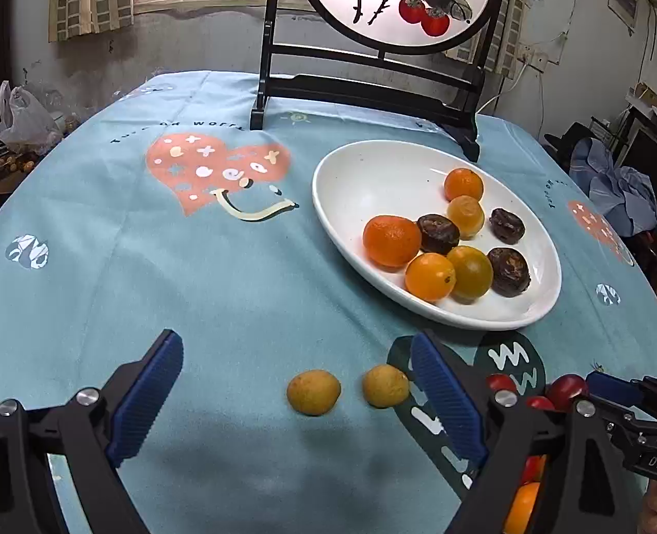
- How far away from the viewer does the point at column 406, row 305 sit? I need it in mm.
- ~200 millimetres
- Which has the larger distance to the camera, the point at column 557, row 309 or the point at column 400, row 421?
- the point at column 557, row 309
- distance the point at column 400, row 421 and the point at column 509, row 270
I need it in mm.
- ~156 millimetres
- Tell me the distance from the viewpoint to the point at column 244, row 233. I need it in mm.
- ~246 millimetres
- I'd like the distance from the camera to the point at column 342, row 199. I need it in mm.
- ~292 millimetres
- am i right that the point at column 103, row 144 is further from camera than the point at column 509, row 270
- yep
